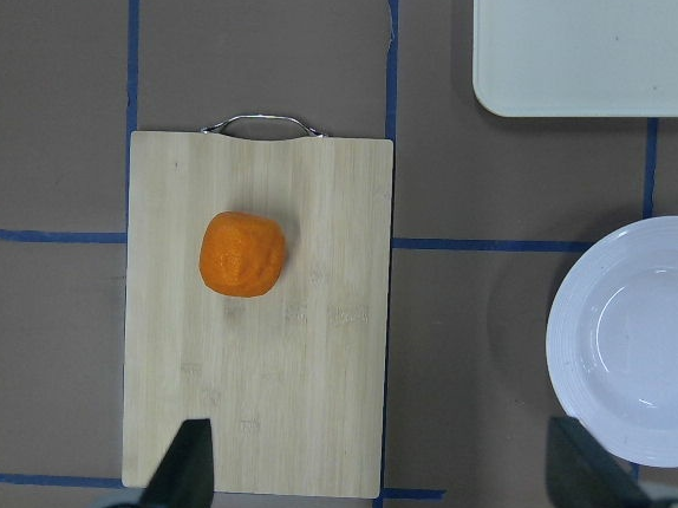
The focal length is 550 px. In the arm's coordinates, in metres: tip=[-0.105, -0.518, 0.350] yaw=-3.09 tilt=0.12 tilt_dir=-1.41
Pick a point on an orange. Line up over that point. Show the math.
Orange: pixel (243, 251)
Where the gripper would land: (350, 304)
Error right in the picture: about -0.086 m
Error up in the picture: about 0.053 m
Picture right, in the arm's axes = (cos(yaw), sin(yaw)) = (cos(-3.09), sin(-3.09)) = (-0.999, -0.052)
Picture up, in the arm's axes = (-sin(yaw), cos(yaw)) = (0.052, -0.999)
Move = error right * picture right + error up * picture up = -0.086 * (-0.999, -0.052) + 0.053 * (0.052, -0.999) = (0.089, -0.048) m
Target = tip + move = (-0.105, -0.518) + (0.089, -0.048) = (-0.016, -0.566) m
Distance to move = sqrt(0.089^2 + (-0.048)^2) = 0.101 m
Lined up before moving (within 0.02 m)? 0.101 >= 0.02, so no
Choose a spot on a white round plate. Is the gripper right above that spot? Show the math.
White round plate: pixel (626, 316)
Where the gripper would land: (350, 304)
Error right in the picture: about 0.257 m
Error up in the picture: about -0.016 m
Picture right, in the arm's axes = (cos(yaw), sin(yaw)) = (cos(-3.09), sin(-3.09)) = (-0.999, -0.052)
Picture up, in the arm's axes = (-sin(yaw), cos(yaw)) = (0.052, -0.999)
Move = error right * picture right + error up * picture up = 0.257 * (-0.999, -0.052) + (-0.016) * (0.052, -0.999) = (-0.258, 0.003) m
Target = tip + move = (-0.105, -0.518) + (-0.258, 0.003) = (-0.363, -0.515) m
Distance to move = sqrt((-0.258)^2 + 0.003^2) = 0.258 m
Lined up (within 0.02 m)? 0.258 >= 0.02, so no
